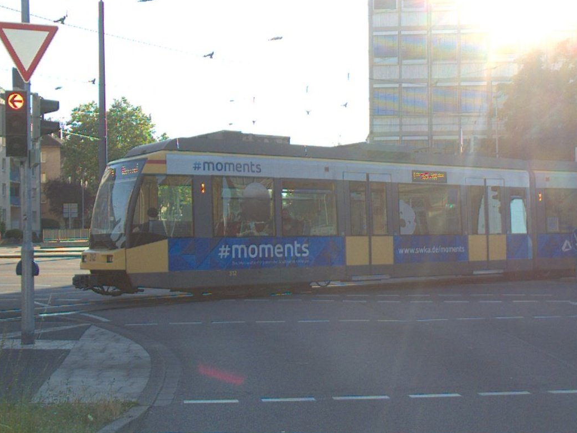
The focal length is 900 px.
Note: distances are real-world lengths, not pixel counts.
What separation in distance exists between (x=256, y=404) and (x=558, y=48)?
146 feet

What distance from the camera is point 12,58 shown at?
13.8 meters

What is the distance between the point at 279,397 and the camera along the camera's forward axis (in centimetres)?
812

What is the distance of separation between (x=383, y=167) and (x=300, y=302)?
5086mm

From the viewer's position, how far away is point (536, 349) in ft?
37.2

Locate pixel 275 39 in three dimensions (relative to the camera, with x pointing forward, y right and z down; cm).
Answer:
(1912, -28, -356)

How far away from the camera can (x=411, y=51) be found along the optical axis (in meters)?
55.1

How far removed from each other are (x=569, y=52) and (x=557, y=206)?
28114 mm

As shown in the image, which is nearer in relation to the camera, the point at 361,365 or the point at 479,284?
the point at 361,365

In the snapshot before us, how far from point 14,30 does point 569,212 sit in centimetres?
2143

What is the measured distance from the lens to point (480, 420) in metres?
7.22

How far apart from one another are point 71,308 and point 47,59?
665cm

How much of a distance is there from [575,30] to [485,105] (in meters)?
6.83

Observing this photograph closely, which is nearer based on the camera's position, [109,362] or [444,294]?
[109,362]

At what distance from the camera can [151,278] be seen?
18213mm

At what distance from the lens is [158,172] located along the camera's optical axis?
18412mm

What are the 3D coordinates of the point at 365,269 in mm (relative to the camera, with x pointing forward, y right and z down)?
(21383, 1848, 1212)

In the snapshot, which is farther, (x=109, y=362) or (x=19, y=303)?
(x=19, y=303)

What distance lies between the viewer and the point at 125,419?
6.93 meters

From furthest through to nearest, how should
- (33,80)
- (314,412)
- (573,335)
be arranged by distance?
1. (573,335)
2. (33,80)
3. (314,412)

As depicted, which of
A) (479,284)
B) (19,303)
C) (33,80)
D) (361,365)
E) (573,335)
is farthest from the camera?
(479,284)

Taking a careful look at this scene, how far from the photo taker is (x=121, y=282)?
17973 mm

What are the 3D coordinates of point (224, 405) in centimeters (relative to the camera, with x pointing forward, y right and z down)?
(773, -54, 155)
